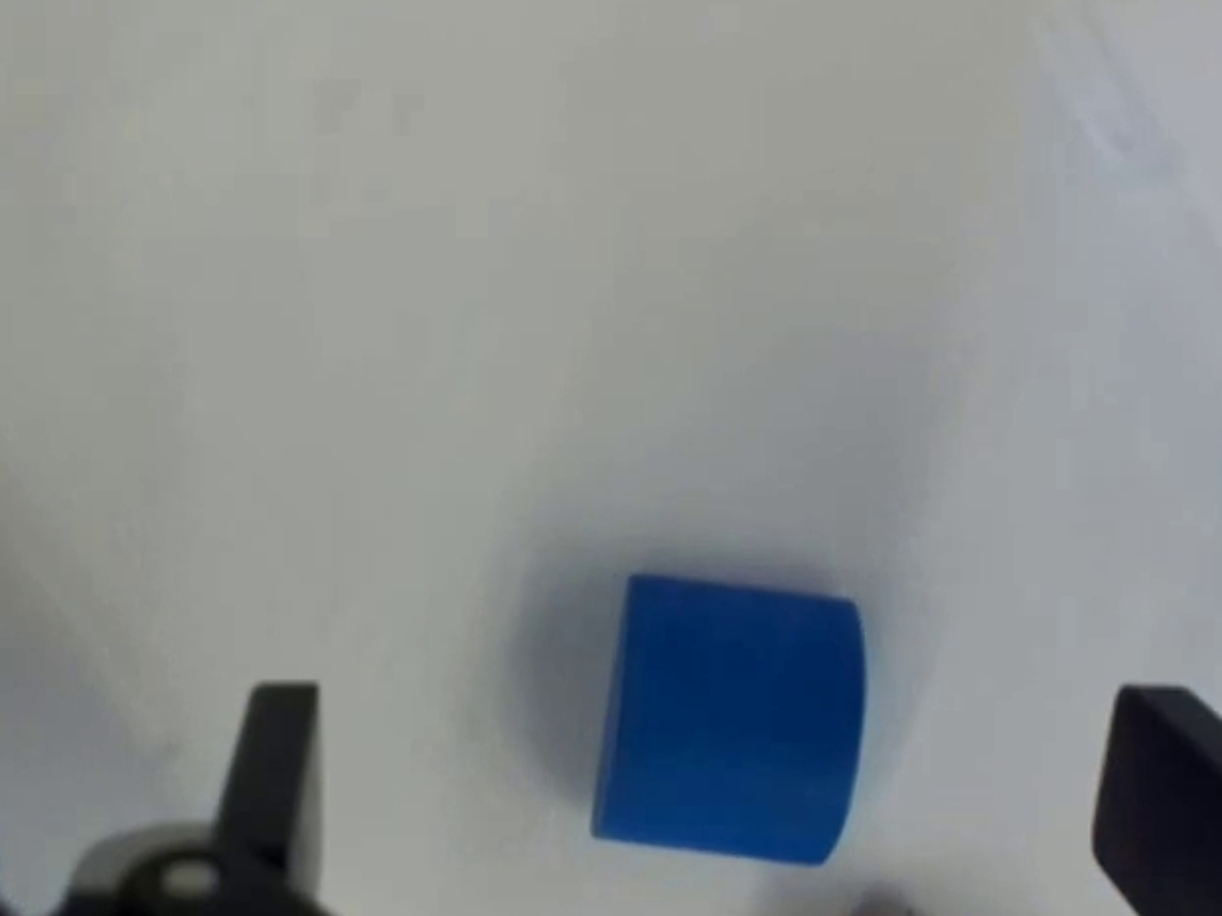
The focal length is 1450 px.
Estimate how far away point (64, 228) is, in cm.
18.0
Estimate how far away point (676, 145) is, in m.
0.17
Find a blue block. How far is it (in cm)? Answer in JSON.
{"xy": [735, 693], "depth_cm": 17.8}
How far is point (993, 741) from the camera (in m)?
0.20
